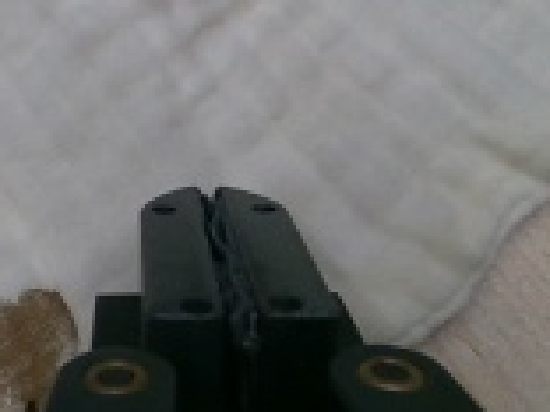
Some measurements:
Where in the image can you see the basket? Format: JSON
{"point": null}

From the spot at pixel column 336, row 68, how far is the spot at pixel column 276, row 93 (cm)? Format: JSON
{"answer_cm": 1.1}

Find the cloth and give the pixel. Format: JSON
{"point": [104, 22]}

